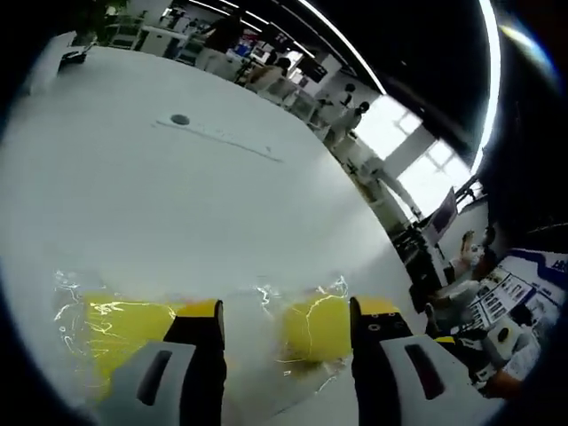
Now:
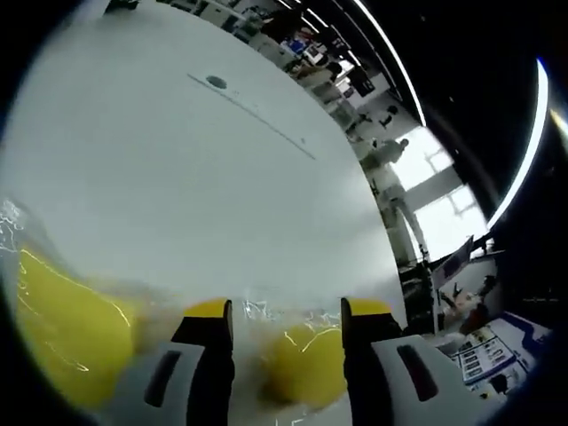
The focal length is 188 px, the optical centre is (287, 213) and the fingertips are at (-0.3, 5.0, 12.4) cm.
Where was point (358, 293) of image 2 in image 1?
[352, 267]
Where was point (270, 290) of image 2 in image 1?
[271, 276]
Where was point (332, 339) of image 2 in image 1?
[333, 303]
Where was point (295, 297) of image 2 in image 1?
[296, 279]
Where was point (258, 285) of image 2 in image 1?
[261, 274]
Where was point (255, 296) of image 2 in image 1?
[262, 284]
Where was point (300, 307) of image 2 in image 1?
[304, 287]
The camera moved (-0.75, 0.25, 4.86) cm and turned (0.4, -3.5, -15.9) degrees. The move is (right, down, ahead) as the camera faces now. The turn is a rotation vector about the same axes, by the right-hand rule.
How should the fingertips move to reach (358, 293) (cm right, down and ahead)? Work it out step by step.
In image 1: (352, 267)
Lens distortion: too large to triangulate
Estimated depth ~ 27.6 cm
Right of the camera ~ 11.7 cm
Down from the camera ~ 13.3 cm
From the fingertips = (right, down, depth) - fingertips = (11.7, 13.3, 27.6) - (-0.3, 5.0, 12.4) = (12.0, 8.3, 15.2) cm
Is that point where the fingertips would close? no
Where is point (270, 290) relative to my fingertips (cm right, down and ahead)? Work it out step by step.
In image 1: (271, 276)
Lens distortion: too large to triangulate
Estimated depth ~ 15.7 cm
Right of the camera ~ -1.5 cm
Down from the camera ~ 6.9 cm
From the fingertips = (right, down, depth) - fingertips = (-1.5, 6.9, 15.7) - (-0.3, 5.0, 12.4) = (-1.2, 1.9, 3.3) cm
Is that point where the fingertips would close? no
